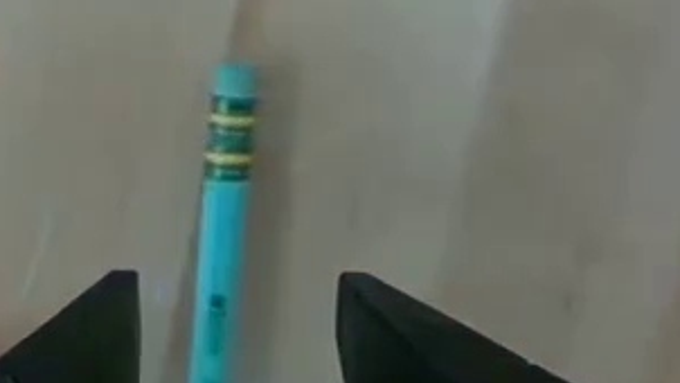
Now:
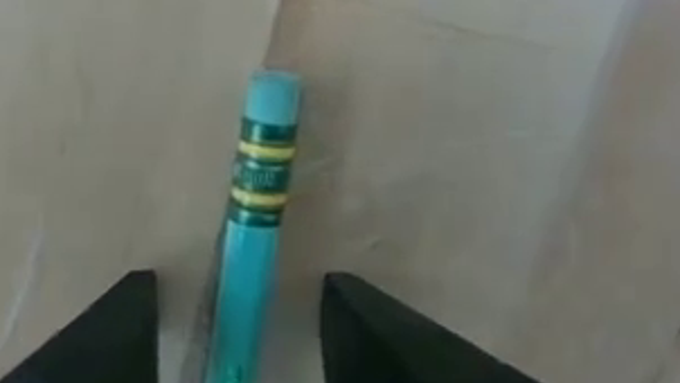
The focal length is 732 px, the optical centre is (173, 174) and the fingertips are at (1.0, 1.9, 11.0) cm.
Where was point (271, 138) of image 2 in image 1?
[235, 109]
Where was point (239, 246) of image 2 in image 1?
[215, 198]
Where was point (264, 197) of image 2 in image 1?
[233, 156]
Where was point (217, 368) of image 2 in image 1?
[204, 300]
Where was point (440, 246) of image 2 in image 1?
[373, 190]
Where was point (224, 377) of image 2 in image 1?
[211, 308]
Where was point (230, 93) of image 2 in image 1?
[199, 78]
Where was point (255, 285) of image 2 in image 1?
[230, 229]
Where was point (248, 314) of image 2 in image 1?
[227, 253]
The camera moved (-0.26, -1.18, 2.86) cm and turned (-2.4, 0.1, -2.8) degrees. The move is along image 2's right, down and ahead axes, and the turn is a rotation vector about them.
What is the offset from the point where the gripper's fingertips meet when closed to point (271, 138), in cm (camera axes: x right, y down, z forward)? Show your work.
Same point in image 1: (235, 109)
Lens distortion: small
Without the rotation = (235, 109) rotated by (2.4, -0.1, 2.8) degrees = (238, 81)
Disparity in y = 81 - 138 = -57 px
Pixels from centre = 81 - 174 = -93 px
Depth = (focal length · move down - pixels from centre · move ahead) / disparity = (732 · (-1.18) - (-93) · 2.86) / (-57) = (-863.76 - (-265.98)) / (-57) = -597.78 / (-57) = 10.5 cm
Right of the camera = (x - centre x) · depth / focal length = (271 - 173) · 10.5 / 732 = 1.4 cm
Down from the camera = (y - centre y) · depth / focal length = (138 - 174) · 10.5 / 732 = -0.5 cm
From the fingertips = (right, down, depth) - fingertips = (1.4, -0.5, 10.5) - (1.0, 1.9, 11.0) = (0.4, -2.4, -0.5) cm
Between the fingers? no
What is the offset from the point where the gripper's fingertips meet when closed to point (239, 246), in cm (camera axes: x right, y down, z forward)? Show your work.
Same point in image 1: (215, 198)
Lens distortion: small
Without the rotation = (215, 198) rotated by (2.4, -0.1, 2.8) degrees = (213, 169)
Disparity in y = 169 - 246 = -77 px
Pixels from centre = 169 - 174 = -5 px
Depth = (focal length · move down - pixels from centre · move ahead) / disparity = (732 · (-1.18) - (-5) · 2.86) / (-77) = (-863.76 - (-14.3)) / (-77) = -849.46 / (-77) = 11.0 cm
Right of the camera = (x - centre x) · depth / focal length = (239 - 173) · 11.0 / 732 = 1.0 cm
Down from the camera = (y - centre y) · depth / focal length = (246 - 174) · 11.0 / 732 = 1.1 cm
From the fingertips = (right, down, depth) - fingertips = (1.0, 1.1, 11.0) - (1.0, 1.9, 11.0) = (0.0, -0.8, 0.0) cm
Between the fingers? yes
